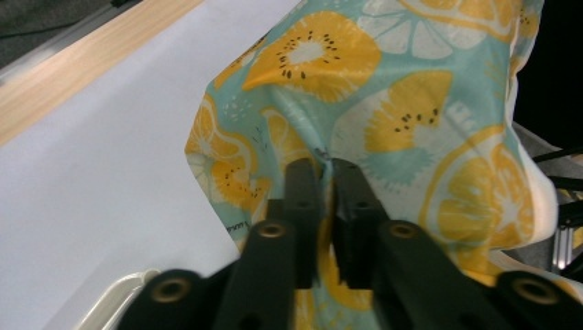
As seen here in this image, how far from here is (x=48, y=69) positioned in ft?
1.137

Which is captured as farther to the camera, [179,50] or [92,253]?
[179,50]

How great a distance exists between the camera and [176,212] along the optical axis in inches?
12.04

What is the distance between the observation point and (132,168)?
312 mm

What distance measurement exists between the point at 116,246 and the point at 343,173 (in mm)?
270

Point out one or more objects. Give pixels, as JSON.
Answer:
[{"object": "cloth bag", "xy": [385, 117]}]

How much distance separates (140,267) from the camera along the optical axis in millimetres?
279

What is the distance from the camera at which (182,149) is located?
0.334 meters

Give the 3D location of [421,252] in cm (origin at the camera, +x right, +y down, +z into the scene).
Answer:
(2.8, 1.9, 6.3)

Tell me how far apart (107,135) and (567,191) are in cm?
183.6

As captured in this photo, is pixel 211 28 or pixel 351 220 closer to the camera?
pixel 351 220

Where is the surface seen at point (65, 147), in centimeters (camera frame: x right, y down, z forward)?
(-23.2, -1.7, 30.5)

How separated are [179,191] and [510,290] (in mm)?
303

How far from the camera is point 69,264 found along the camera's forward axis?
0.266m

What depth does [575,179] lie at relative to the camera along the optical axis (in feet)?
3.841

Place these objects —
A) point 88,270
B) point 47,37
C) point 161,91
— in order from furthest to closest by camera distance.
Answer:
1. point 47,37
2. point 161,91
3. point 88,270

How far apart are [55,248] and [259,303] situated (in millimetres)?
305

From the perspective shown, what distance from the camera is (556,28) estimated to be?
97.0 cm
